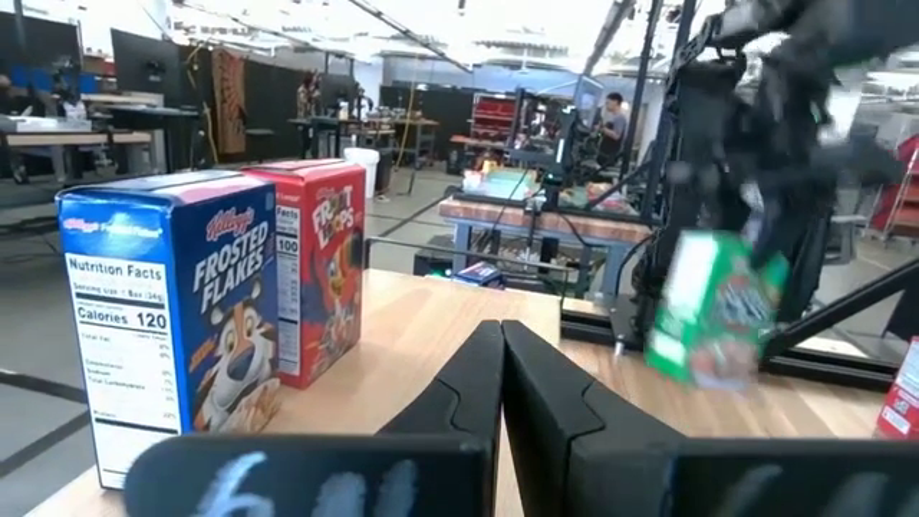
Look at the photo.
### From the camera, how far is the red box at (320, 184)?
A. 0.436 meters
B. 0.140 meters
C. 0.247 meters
C

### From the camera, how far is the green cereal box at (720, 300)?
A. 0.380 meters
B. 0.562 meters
A

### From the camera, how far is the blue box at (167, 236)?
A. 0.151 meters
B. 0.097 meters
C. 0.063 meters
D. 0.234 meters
A

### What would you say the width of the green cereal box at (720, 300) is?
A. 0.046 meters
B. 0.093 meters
B

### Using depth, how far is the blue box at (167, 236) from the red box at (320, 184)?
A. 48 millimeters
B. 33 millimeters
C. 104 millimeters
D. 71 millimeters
C

